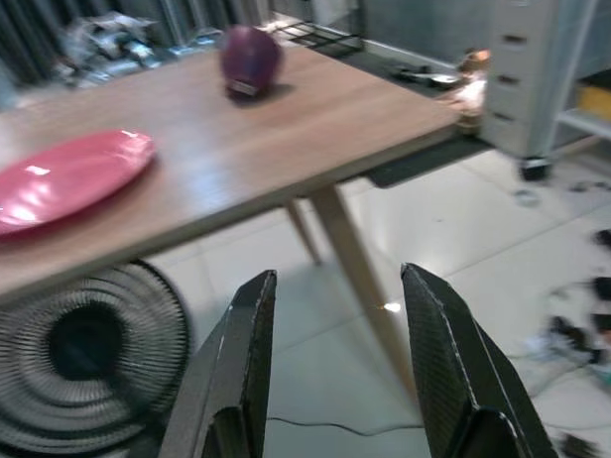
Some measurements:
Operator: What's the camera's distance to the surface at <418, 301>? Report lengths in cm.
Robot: Estimated at 9.5 centimeters.
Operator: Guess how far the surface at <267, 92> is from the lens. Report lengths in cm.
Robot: It's 58.0 centimeters away.
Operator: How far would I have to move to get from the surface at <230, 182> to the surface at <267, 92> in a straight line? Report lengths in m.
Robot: Roughly 0.241 meters.
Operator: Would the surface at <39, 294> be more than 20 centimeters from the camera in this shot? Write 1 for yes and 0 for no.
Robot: 1
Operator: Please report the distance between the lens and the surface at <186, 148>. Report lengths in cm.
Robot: Approximately 48.2 centimeters.
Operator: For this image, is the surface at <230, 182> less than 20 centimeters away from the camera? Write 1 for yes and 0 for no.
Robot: 0
